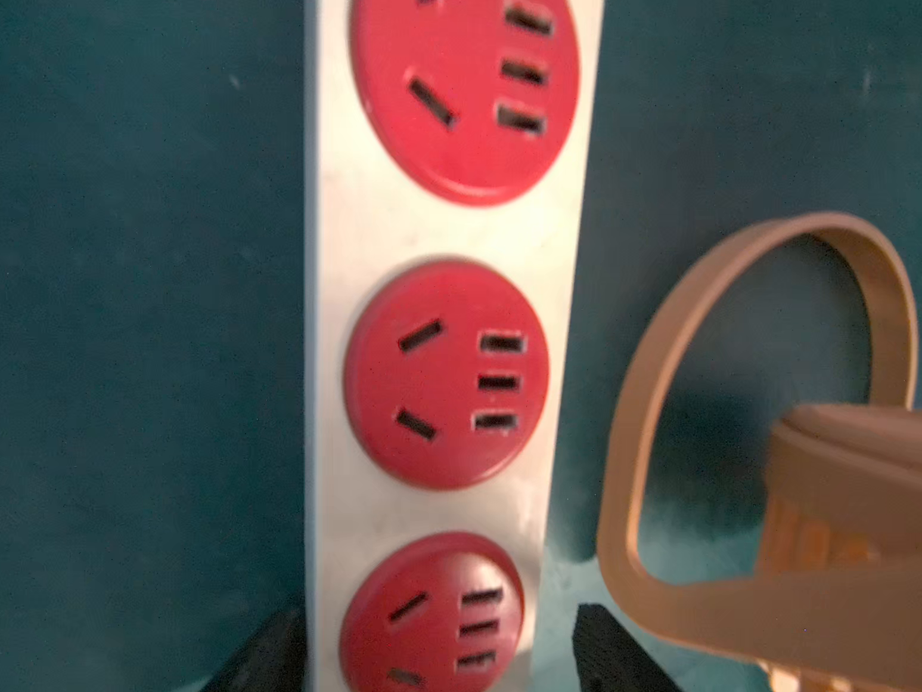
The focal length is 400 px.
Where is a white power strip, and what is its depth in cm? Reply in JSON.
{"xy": [378, 225], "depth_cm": 6.4}
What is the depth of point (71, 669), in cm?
8.2
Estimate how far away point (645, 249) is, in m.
0.11
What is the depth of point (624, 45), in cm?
9.7
